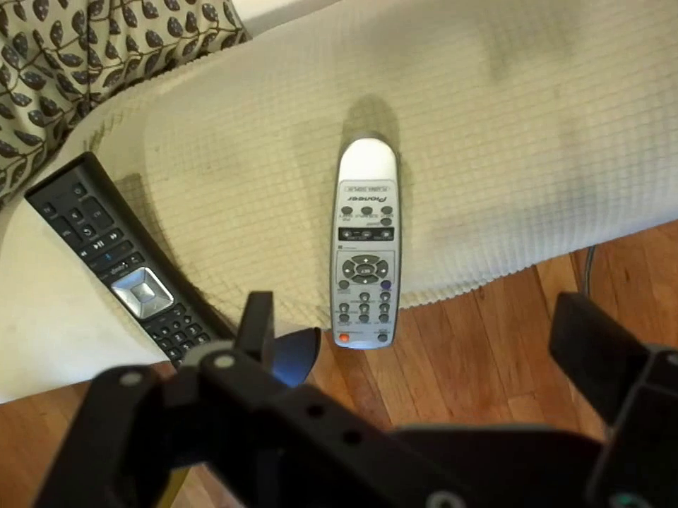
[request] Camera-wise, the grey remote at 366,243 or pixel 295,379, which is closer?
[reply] Between the grey remote at 366,243 and pixel 295,379, the lens is nearest to the grey remote at 366,243.
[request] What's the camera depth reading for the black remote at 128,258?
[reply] The range from the camera to the black remote at 128,258 is 33.2 cm.
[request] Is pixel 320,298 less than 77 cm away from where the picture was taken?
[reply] yes
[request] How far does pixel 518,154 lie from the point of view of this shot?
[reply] Seen from the camera, pixel 518,154 lies at a depth of 32.5 cm.
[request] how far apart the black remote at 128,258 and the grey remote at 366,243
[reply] As the crow flies, the black remote at 128,258 to the grey remote at 366,243 is 15.5 cm.
